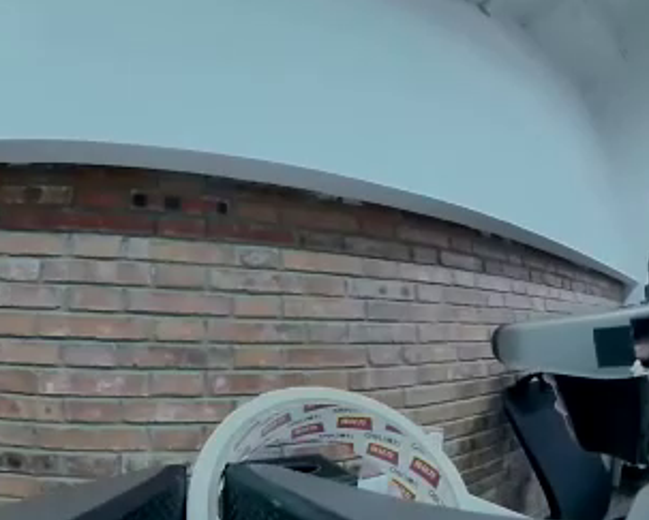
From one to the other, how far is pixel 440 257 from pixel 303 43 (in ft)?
2.53

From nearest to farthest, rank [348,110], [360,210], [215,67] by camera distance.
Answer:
[215,67] < [348,110] < [360,210]

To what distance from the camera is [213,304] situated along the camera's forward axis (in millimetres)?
686

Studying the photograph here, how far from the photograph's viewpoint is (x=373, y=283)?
0.94 m

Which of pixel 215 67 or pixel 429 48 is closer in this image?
pixel 215 67

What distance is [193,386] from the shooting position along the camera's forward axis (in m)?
0.62

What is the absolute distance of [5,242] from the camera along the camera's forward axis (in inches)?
18.54

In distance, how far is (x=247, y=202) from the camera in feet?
2.62

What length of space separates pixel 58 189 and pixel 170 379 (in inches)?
20.06

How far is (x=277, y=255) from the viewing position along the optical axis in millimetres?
804

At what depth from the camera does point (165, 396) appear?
57.9 centimetres

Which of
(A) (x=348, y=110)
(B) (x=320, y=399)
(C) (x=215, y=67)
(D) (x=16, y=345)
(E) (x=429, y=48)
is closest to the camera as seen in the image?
(B) (x=320, y=399)

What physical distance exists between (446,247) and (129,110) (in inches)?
40.57

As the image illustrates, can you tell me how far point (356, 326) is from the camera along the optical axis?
87.9 centimetres

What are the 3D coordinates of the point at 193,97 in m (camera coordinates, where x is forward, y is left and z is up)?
(0.638, 0.261, 0.365)

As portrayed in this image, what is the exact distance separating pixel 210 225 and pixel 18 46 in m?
0.64

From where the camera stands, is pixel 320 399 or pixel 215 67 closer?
pixel 320 399

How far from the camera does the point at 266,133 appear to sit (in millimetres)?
706

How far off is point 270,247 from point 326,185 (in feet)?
0.68

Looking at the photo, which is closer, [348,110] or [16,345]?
[16,345]

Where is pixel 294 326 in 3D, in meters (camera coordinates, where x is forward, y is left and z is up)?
(0.782, 0.069, -0.161)

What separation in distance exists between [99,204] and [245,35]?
1.885ft

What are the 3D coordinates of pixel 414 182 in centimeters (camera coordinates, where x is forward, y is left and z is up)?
(91.7, -24.7, 20.9)
